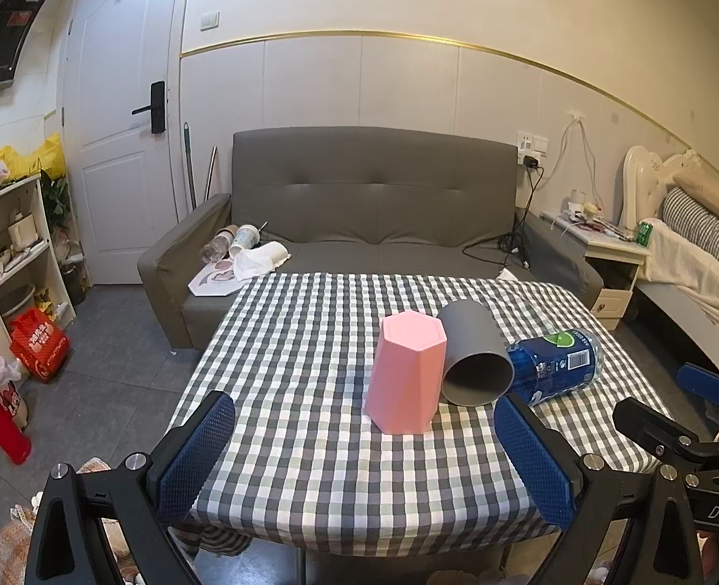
the grey sofa at pixel (375,209) camera range = 118.5 centimetres.
distance between the checkered tablecloth at pixel (323,466) and the grey sofa at pixel (375,209) = 106.6 centimetres.
the blue-labelled plastic bottle at pixel (554,366) camera distance = 25.1 centimetres.
the checkered tablecloth at pixel (323,466) distance from lens = 22.7 centimetres.
